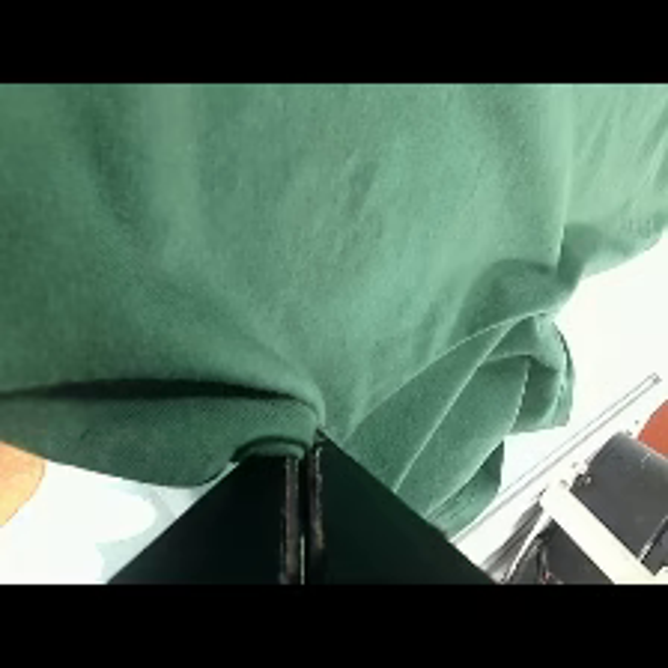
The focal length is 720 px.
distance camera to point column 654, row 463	23.5 in
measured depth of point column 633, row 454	23.8 in
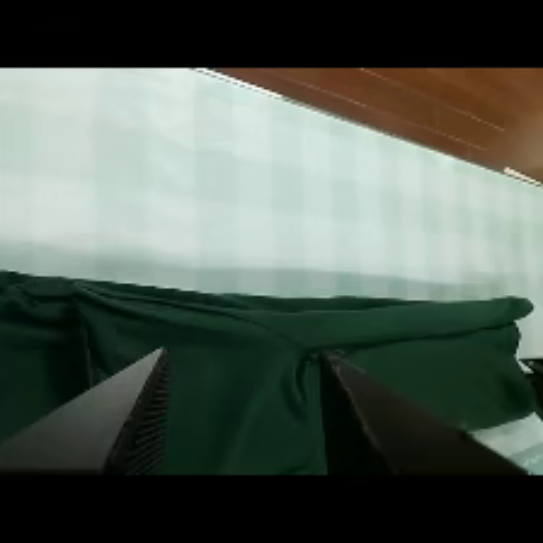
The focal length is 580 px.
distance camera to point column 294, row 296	18.8 in
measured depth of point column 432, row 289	24.6 in
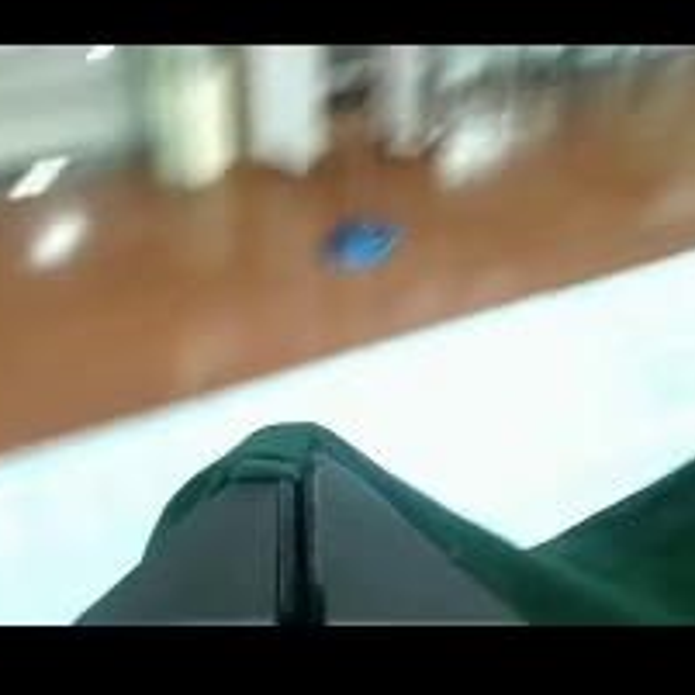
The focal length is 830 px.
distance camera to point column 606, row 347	46.3 in
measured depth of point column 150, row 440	39.2 in
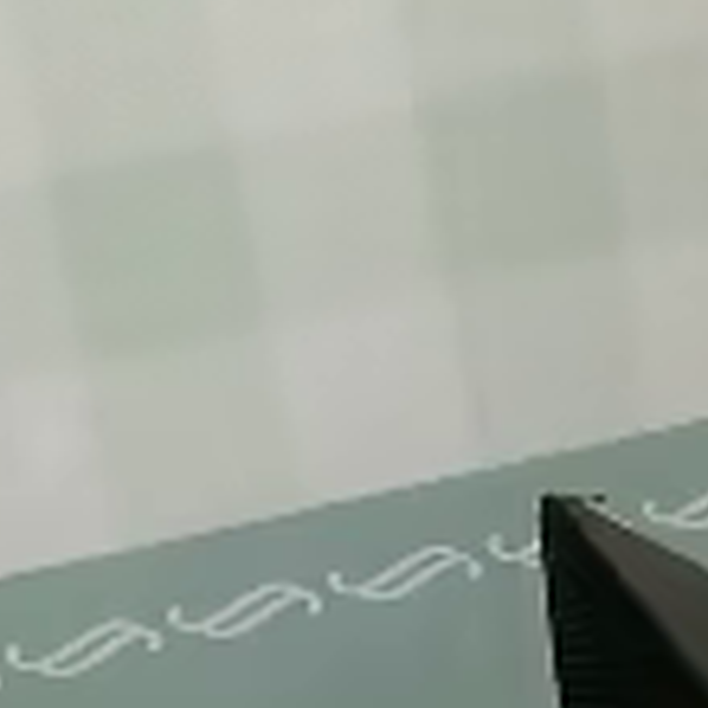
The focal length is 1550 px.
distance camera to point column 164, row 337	12.7 in
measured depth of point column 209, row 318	12.7 in
